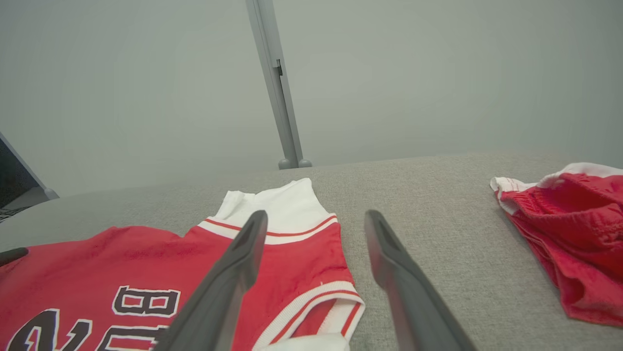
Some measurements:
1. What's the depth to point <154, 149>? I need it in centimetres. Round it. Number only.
77
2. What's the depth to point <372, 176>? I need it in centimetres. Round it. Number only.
34
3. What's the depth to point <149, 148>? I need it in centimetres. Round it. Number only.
77
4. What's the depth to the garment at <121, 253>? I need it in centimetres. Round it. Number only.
24
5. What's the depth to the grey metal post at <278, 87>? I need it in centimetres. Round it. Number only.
63
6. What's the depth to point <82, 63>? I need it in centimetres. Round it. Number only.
64
